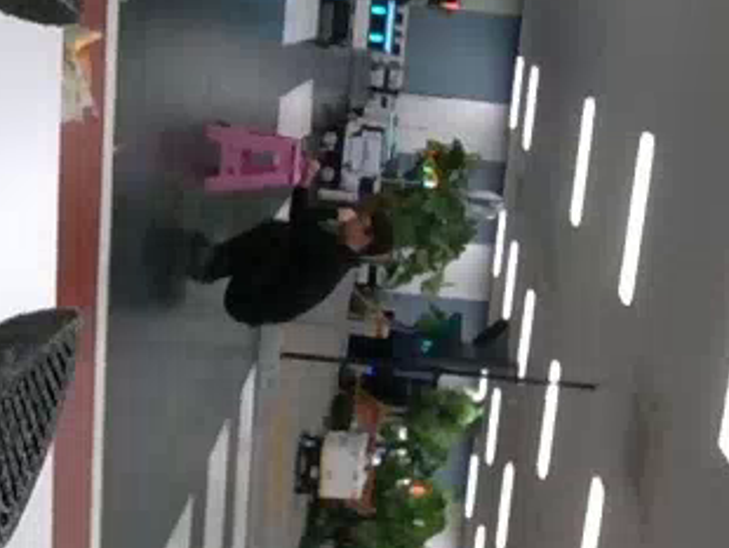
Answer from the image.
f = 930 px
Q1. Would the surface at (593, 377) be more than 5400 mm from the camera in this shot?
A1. yes

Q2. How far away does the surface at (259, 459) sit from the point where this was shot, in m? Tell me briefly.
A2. The distance from the camera to the surface at (259, 459) is 7.33 m.

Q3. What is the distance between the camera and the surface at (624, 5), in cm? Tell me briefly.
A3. The surface at (624, 5) sits 777 cm from the camera.

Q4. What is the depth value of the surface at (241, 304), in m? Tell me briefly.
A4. From where the picture was taken, the surface at (241, 304) is about 4.69 m away.

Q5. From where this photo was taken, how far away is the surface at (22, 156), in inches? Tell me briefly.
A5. The camera is separated from the surface at (22, 156) by 22 in.

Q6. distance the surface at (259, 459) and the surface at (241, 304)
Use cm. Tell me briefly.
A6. Between the surface at (259, 459) and the surface at (241, 304), the distance is 294 cm.

